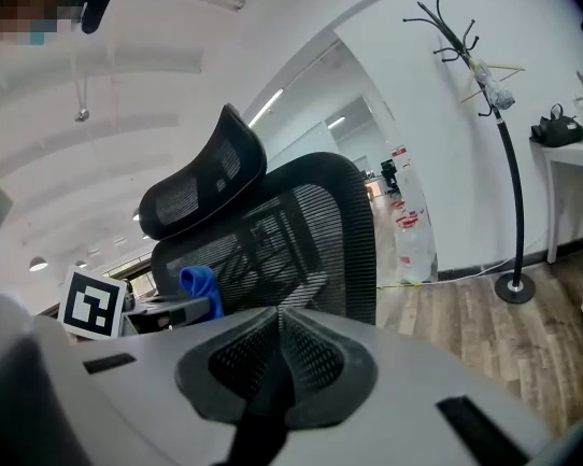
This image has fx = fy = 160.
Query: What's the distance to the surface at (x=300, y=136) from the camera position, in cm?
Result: 333.1cm.
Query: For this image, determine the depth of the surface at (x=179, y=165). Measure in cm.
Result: 352.4cm.
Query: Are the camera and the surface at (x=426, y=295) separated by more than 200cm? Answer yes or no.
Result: No.
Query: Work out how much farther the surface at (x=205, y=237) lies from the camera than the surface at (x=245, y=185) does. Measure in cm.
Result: 7.0cm.
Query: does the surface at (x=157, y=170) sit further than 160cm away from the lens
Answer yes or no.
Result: Yes.
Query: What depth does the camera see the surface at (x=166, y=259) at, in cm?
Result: 34.2cm.
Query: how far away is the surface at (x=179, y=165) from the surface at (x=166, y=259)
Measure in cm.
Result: 451.0cm.
